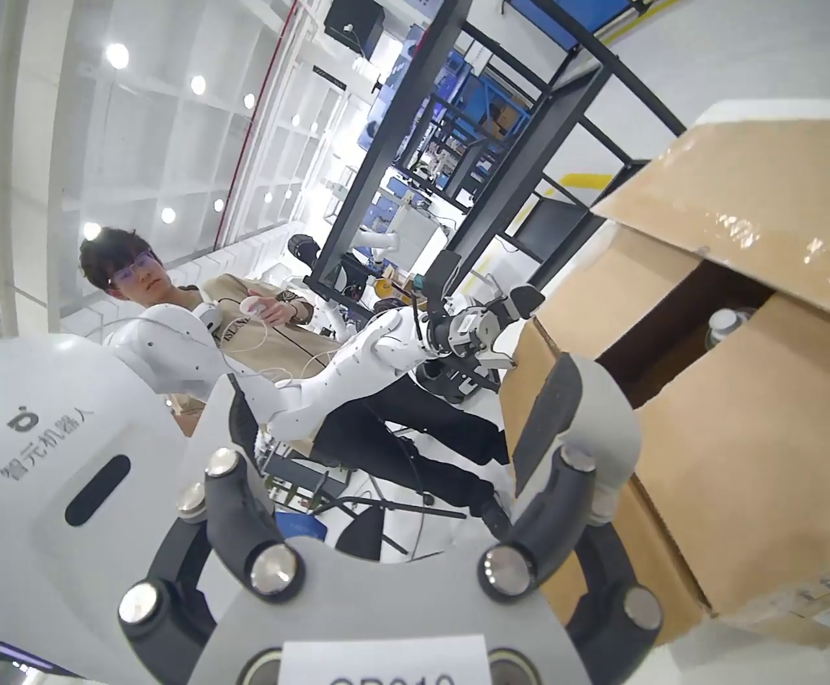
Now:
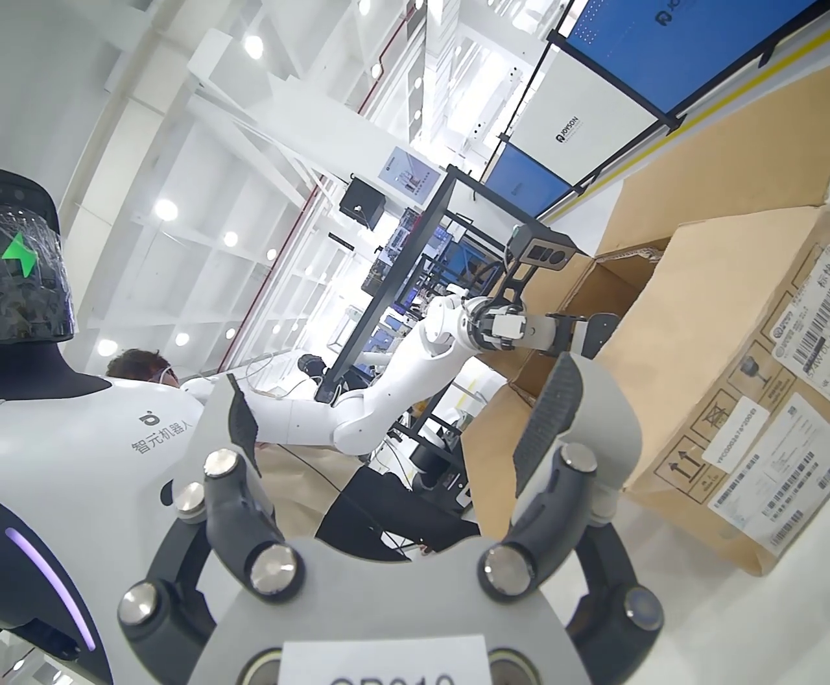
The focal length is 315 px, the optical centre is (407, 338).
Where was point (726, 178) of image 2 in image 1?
out of view
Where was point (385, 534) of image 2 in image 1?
[389, 422]
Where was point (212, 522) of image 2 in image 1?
on the gripper
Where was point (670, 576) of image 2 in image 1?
[714, 614]
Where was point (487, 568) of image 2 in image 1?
on the gripper
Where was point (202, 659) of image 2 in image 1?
on the gripper
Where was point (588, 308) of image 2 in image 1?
hidden
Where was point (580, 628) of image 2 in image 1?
on the gripper
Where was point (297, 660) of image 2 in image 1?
on the gripper
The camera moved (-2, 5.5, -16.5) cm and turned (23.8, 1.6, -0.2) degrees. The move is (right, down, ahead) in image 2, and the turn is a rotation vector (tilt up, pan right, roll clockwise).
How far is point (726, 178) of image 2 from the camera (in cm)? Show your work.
Same point in image 1: out of view, so can't triangulate
Estimated depth ~ 25.2 cm
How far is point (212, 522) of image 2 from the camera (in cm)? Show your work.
Same point in image 1: it moves with the camera, so can't triangulate
Estimated depth ~ 6.3 cm
